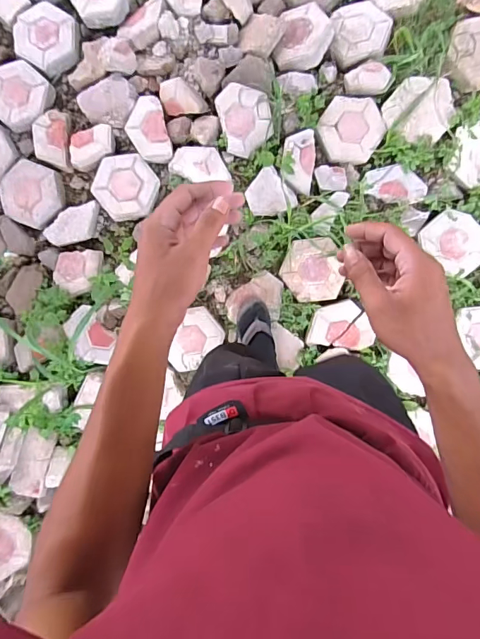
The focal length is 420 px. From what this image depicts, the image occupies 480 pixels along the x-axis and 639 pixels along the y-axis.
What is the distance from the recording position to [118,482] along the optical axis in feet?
1.088

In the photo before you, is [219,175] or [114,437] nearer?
[114,437]

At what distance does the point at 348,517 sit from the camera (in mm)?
250

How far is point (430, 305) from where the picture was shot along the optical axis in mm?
347

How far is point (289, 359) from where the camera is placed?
4.550 ft

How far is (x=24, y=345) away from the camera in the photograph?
53.92 inches

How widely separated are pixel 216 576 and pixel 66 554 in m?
0.166

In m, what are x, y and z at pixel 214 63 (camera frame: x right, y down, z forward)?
(-0.084, -0.831, 1.379)

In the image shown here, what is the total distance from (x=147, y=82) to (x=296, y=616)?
156.7cm

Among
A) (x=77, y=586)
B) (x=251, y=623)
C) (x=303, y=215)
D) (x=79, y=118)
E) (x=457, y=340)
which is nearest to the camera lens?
(x=251, y=623)

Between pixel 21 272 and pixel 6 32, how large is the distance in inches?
32.05

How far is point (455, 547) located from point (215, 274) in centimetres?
121.8

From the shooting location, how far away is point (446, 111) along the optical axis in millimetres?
1285

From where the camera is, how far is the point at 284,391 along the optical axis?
0.457 meters

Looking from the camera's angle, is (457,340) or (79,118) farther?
(79,118)

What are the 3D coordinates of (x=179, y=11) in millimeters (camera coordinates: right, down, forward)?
(-198, -1010, 1393)

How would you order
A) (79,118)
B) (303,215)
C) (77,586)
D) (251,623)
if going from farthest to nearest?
(79,118)
(303,215)
(77,586)
(251,623)

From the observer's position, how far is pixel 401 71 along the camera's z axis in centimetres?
129.8

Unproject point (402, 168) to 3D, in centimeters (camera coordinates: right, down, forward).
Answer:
(50.7, -47.4, 132.9)

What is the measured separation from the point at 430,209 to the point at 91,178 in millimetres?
1112

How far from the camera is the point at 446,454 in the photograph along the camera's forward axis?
36.0 centimetres

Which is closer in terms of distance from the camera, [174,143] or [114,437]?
[114,437]

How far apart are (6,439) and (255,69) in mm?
1388
